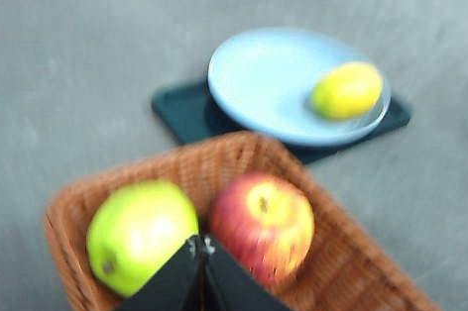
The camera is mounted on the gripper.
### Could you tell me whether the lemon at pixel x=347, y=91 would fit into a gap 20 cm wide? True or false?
true

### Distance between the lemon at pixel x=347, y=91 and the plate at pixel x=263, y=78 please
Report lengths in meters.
0.120 m

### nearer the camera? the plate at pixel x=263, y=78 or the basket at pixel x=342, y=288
the basket

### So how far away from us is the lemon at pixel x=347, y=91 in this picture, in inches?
18.4 in

